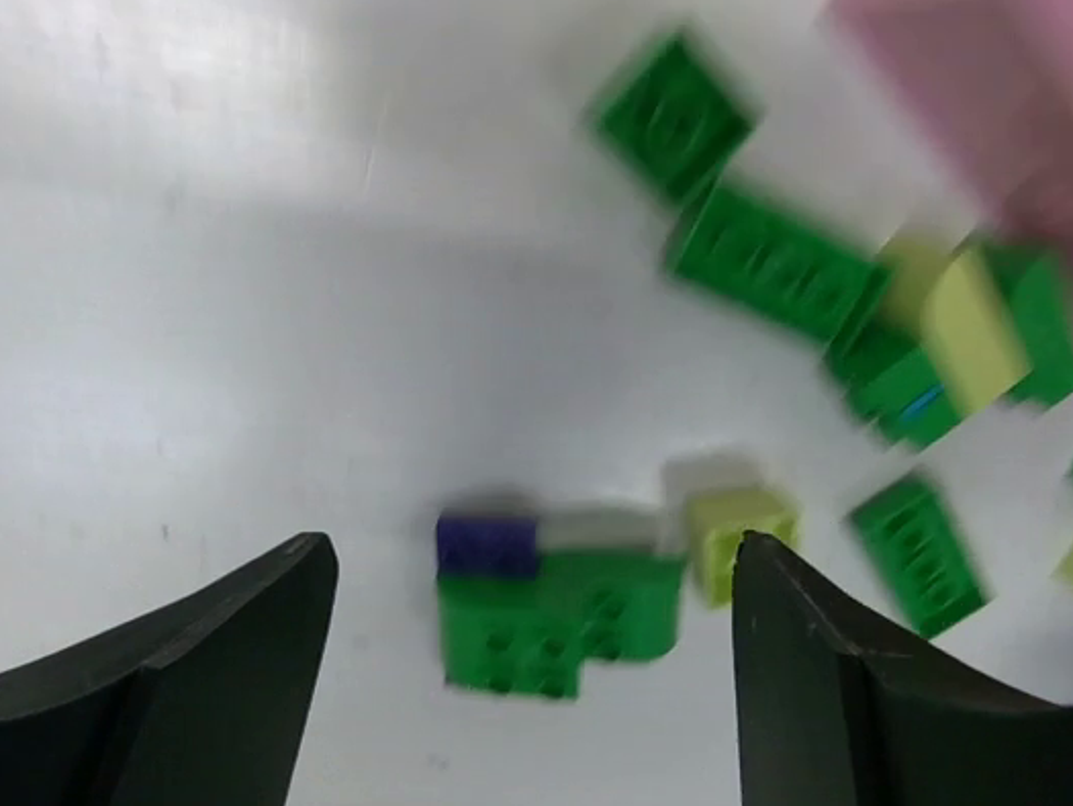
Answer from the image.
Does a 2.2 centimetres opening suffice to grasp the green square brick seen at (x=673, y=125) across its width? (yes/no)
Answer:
No.
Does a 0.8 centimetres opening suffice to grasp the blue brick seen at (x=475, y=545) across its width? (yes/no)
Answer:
No.
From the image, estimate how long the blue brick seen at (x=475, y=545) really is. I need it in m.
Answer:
About 0.030 metres.
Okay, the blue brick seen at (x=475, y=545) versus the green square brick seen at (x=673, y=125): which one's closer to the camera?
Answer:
The green square brick.
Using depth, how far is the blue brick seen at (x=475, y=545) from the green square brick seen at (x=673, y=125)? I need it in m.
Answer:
About 0.131 metres.
